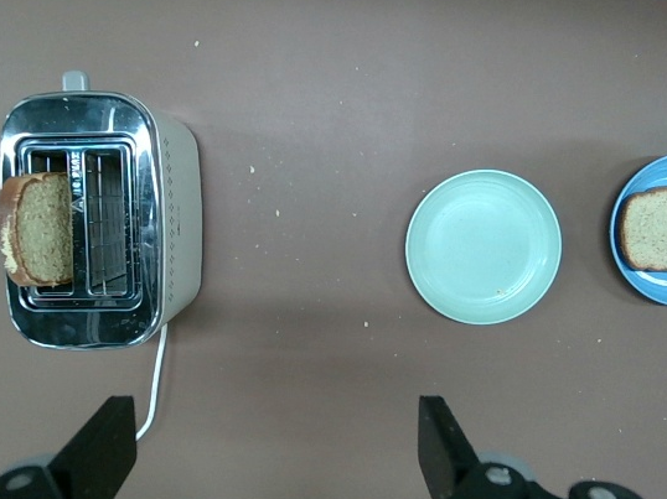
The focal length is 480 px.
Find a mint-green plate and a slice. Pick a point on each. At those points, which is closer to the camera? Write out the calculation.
Mint-green plate: at (482, 249), depth ≈ 62.5 cm
Slice: at (34, 213), depth ≈ 42.6 cm
Depths: 42.6 < 62.5
Answer: slice
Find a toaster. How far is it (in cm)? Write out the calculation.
Position in the image: (127, 156)
Opposite edges: (101, 92), (101, 347)
Apparent size = 347 − 92 = 255 px
Physical size ≈ 24.3 cm
Distance = focal length × physical size / apparent size = 480 × 24.3 / 255 = 45.7 cm
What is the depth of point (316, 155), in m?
0.628
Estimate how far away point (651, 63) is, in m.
0.613
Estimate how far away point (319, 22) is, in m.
0.616
